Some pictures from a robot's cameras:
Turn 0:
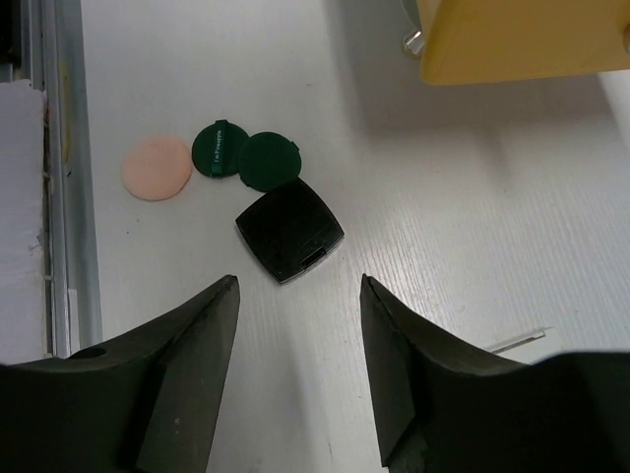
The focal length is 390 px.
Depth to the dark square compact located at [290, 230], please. 30 centimeters.
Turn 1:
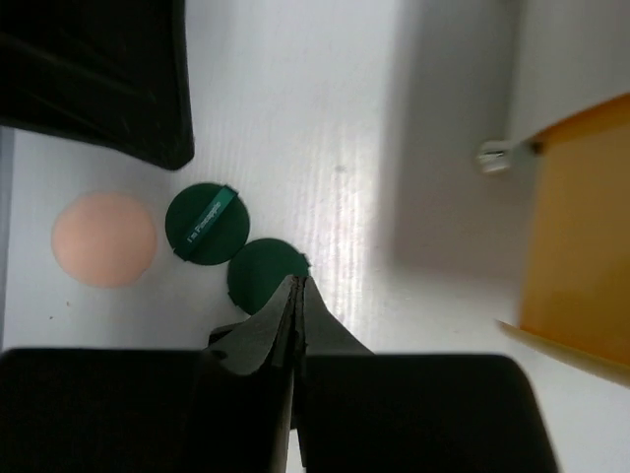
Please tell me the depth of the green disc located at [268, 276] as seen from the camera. 24 centimeters.
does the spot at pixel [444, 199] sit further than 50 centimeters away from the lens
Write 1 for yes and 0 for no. 0
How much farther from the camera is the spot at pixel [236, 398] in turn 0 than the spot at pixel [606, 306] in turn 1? 16 centimeters.
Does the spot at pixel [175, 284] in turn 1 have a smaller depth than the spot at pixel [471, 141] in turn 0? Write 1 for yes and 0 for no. 1
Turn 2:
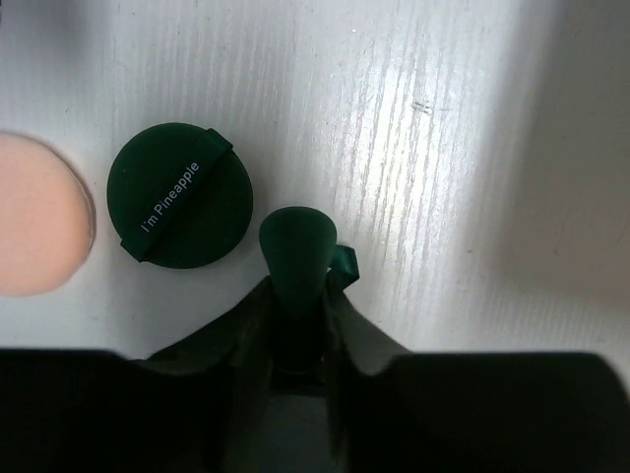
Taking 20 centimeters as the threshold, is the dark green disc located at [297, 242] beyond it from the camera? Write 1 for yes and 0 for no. 0
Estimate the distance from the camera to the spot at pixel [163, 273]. 15 centimeters.
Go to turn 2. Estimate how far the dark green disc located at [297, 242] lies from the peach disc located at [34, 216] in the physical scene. 9 centimeters.
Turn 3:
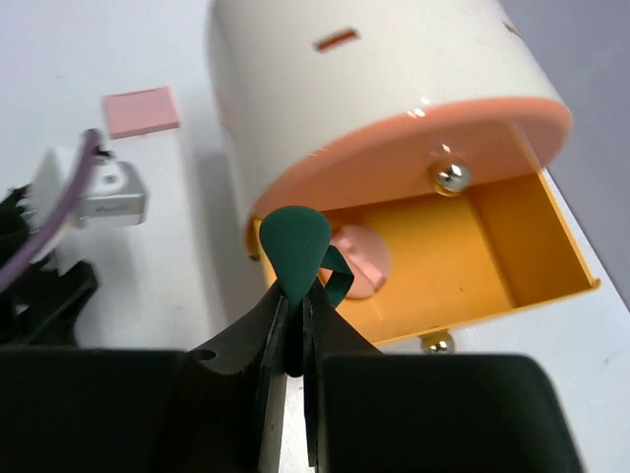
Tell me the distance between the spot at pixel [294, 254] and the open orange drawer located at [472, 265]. 25 centimeters.
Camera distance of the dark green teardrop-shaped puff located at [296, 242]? 13 centimeters.
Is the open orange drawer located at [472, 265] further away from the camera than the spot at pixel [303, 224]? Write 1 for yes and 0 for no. 1
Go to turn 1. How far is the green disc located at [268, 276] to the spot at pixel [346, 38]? 17 centimeters.
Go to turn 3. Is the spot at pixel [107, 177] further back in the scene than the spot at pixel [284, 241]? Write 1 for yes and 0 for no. 1
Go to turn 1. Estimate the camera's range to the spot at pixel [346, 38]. 26 centimeters.
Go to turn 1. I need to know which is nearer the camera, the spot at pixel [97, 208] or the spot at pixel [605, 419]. The spot at pixel [97, 208].
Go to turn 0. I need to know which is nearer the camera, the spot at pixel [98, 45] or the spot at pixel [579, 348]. The spot at pixel [579, 348].
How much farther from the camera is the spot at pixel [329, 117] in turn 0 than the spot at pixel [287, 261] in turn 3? 22 centimeters.
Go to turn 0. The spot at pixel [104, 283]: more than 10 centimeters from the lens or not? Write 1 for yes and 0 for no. 1
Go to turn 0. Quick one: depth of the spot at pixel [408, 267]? 31 centimeters.
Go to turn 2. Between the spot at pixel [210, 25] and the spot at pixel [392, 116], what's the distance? 7 centimeters.
